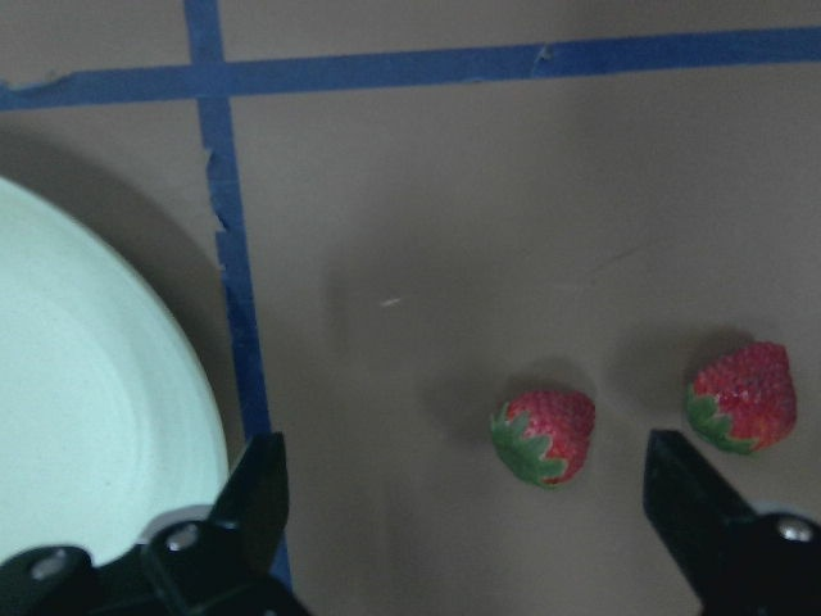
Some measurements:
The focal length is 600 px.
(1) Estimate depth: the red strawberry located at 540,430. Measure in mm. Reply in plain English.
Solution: Measured from the camera, the red strawberry located at 540,430 is 190 mm away.
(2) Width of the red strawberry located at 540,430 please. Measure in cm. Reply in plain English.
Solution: Width-wise, the red strawberry located at 540,430 comes in at 3.1 cm.
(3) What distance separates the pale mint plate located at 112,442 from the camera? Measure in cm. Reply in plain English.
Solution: From where the picture was taken, the pale mint plate located at 112,442 is about 20.6 cm away.
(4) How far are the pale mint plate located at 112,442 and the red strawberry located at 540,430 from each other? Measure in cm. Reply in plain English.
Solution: The 3D distance between the pale mint plate located at 112,442 and the red strawberry located at 540,430 comes to 14.5 cm.
